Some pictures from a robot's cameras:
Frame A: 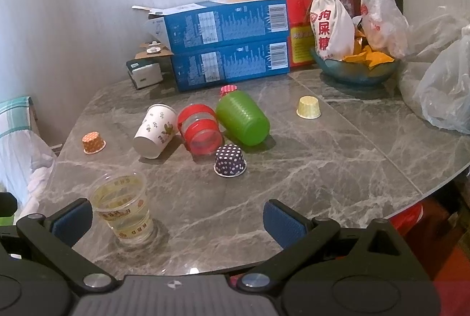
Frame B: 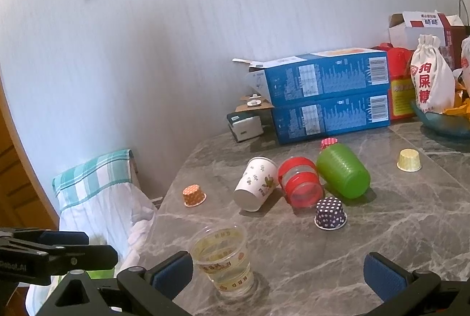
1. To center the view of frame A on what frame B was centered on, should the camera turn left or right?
left
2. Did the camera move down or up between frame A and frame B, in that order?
up
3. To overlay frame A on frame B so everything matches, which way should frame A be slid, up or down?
down
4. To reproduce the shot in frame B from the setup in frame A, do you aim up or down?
up
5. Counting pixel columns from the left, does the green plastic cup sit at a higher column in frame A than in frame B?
no
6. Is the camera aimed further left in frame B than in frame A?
yes
